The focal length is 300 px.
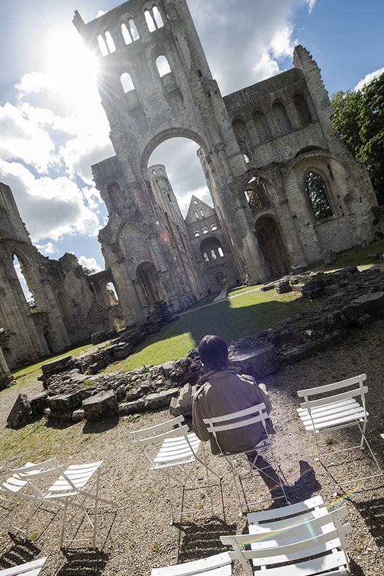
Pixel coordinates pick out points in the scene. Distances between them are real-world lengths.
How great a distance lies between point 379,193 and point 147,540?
28.2 m

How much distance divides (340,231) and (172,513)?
23681 mm

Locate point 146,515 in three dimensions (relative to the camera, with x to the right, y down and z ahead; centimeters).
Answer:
(-48, 236, 299)

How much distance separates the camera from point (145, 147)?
2452cm

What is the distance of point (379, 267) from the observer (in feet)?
37.3

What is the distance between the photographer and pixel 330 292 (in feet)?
33.8

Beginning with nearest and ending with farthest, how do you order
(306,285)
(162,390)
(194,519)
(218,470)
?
(194,519) → (218,470) → (162,390) → (306,285)

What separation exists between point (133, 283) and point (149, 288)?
19.2 ft

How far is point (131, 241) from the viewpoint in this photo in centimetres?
2593

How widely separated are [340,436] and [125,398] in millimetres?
4655

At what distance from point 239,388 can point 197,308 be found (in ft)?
60.7

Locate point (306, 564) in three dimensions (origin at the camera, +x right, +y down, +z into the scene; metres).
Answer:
(0.65, 1.56, 1.60)

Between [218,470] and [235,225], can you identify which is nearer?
[218,470]

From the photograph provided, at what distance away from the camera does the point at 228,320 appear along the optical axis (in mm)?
11440

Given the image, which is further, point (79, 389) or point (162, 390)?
point (79, 389)

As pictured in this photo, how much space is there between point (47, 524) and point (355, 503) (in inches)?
136

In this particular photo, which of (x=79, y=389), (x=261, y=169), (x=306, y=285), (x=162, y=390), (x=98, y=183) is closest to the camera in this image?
(x=162, y=390)

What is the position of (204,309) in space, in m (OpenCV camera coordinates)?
(0.80, 1.39, 18.40)

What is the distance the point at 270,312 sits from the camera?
10407 millimetres

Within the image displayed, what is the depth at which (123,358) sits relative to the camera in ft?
39.6

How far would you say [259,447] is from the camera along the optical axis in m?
2.63

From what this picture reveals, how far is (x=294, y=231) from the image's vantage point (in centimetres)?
2270

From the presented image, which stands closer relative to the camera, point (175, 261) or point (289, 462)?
point (289, 462)
